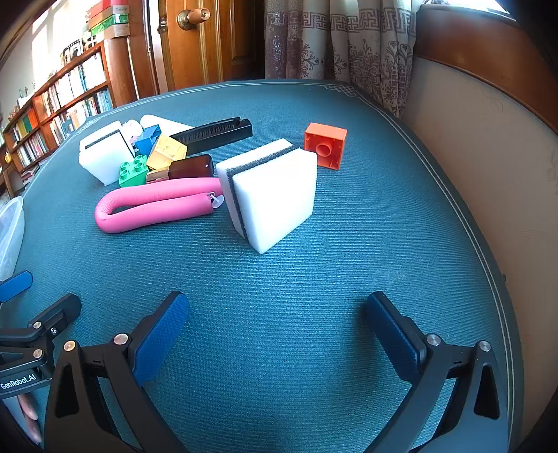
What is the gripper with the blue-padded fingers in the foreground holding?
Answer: Nothing
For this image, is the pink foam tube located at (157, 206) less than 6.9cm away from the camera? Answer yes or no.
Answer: No
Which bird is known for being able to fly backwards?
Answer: The hummingbird
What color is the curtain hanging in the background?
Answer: Greyish brown
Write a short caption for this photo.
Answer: Robot gripper facing a tabletop of assorted small objects
